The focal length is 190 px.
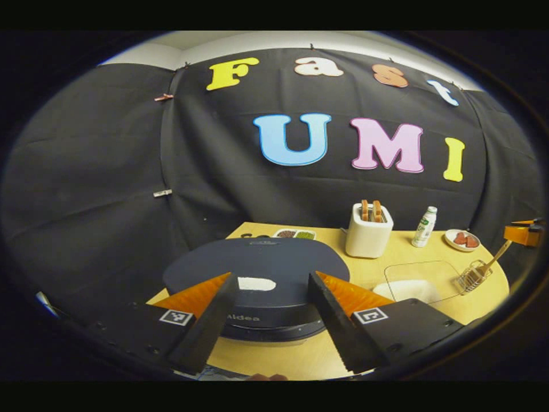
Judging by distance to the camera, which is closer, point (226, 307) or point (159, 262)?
point (226, 307)

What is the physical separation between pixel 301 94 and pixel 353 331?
89.9cm

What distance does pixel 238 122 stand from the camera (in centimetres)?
79.2

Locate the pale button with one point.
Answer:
(257, 283)

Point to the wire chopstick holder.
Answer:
(472, 276)

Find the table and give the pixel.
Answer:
(306,360)

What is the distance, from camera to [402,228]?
74.7 cm

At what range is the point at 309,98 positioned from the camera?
680 mm

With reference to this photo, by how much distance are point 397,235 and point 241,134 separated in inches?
35.87

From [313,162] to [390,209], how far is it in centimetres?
45.0

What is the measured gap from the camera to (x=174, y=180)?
941 millimetres

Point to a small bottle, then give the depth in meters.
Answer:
(425,227), 0.501 meters

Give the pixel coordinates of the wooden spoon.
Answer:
(498, 254)

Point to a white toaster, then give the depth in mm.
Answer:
[369, 232], 509 mm

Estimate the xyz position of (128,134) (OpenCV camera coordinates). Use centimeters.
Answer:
(-74.3, -42.3, 64.3)

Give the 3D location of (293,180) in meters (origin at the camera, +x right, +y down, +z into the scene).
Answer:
(0.089, -0.134, 0.833)

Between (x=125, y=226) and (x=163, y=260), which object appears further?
(x=163, y=260)

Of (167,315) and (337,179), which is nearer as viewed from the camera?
(167,315)

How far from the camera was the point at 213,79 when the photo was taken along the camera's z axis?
2.404 feet

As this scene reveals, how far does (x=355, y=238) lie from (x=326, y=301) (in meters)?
0.50

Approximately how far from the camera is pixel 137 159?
73.4cm

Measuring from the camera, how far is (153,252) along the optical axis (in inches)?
34.72

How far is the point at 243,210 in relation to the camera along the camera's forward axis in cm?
93.4
